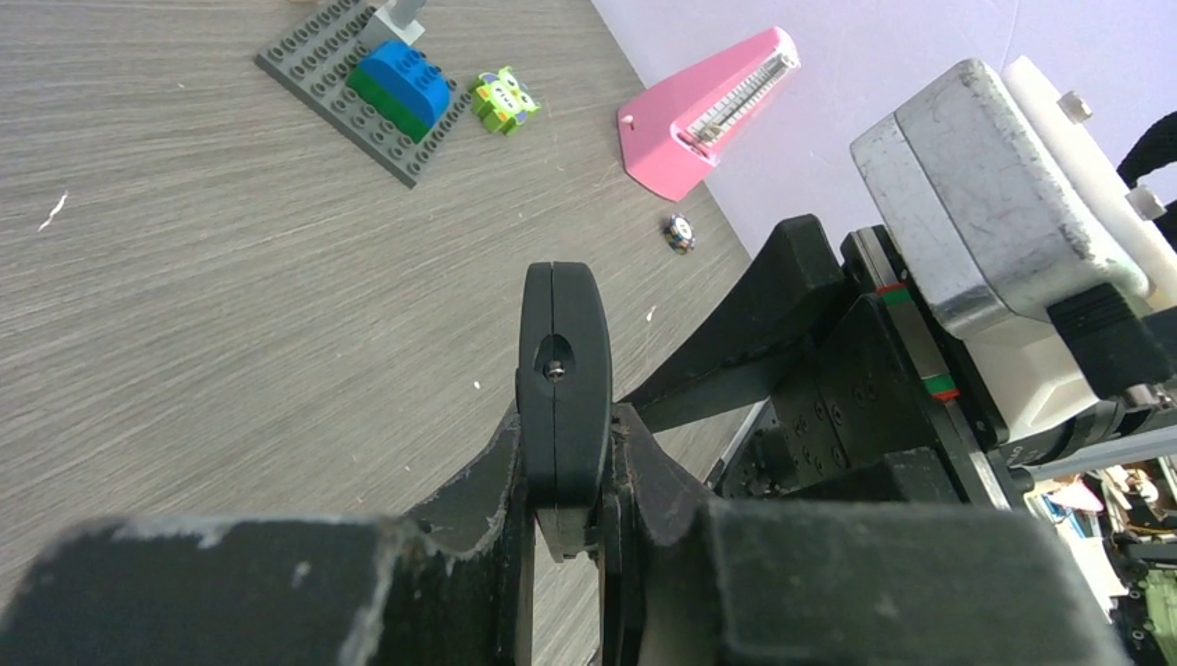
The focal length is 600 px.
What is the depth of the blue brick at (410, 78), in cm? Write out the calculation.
Physical size: about 3.6 cm
Opposite edges: (394, 97), (425, 61)
Apparent size = sqrt((425 - 394)^2 + (97 - 61)^2) = 48 px
Distance = focal length * physical size / apparent size = 600 * 3.6 / 48 = 45.0 cm
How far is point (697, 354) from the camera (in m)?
0.190
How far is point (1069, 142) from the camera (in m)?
0.092
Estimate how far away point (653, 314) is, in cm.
60.0
